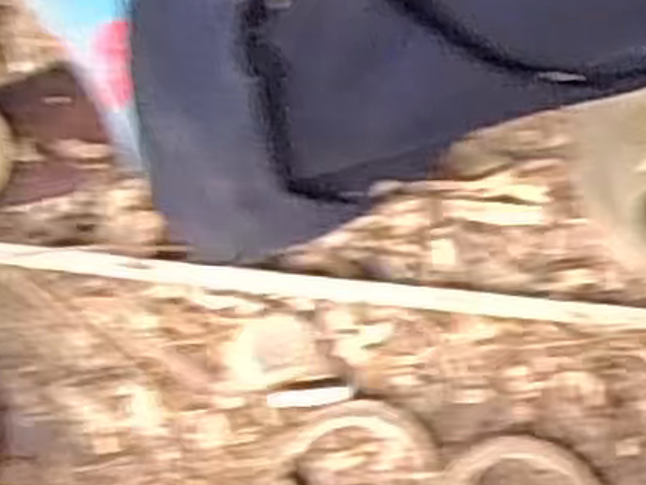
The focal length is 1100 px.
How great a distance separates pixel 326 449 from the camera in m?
0.47

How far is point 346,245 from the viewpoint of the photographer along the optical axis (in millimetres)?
522

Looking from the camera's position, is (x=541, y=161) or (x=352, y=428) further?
(x=541, y=161)

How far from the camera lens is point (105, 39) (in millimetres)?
509

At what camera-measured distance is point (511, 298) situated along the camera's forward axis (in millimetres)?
501

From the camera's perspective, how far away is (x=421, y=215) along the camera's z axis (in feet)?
1.75

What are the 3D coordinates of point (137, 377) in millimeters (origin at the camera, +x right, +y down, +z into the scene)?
(-82, 60, 492)

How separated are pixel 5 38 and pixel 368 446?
0.29m

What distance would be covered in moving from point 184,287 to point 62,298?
2.19 inches

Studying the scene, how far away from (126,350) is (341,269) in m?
0.10

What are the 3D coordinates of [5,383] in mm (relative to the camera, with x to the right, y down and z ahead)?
(-138, 62, 488)

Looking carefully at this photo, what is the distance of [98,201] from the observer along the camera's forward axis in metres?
0.54

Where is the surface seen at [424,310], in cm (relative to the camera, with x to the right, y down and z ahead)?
(4.7, 3.1, 50.2)

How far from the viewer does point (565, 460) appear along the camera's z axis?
0.45 meters

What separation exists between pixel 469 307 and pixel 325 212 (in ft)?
0.26

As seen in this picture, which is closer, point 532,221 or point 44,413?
point 44,413

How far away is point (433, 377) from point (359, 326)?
0.135ft

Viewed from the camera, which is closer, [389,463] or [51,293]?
[389,463]

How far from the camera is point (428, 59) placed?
1.538 feet

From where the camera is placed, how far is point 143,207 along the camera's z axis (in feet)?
1.76

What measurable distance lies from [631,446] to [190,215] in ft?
0.73
